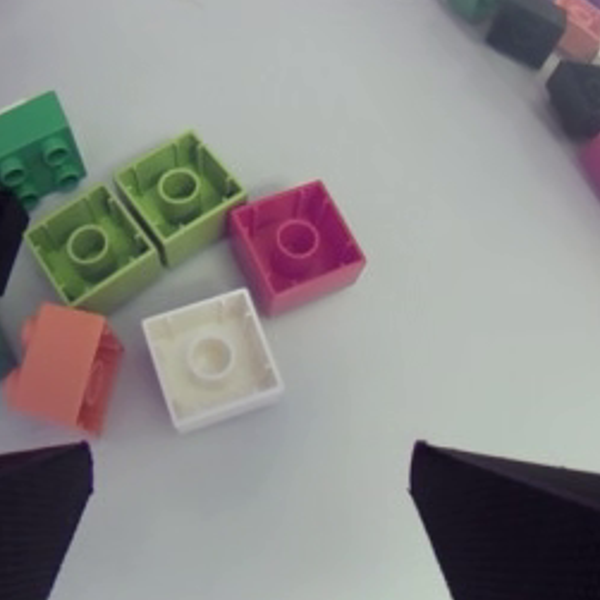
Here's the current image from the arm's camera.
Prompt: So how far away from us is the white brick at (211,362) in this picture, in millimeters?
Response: 151mm

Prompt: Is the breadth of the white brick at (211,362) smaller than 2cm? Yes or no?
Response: no

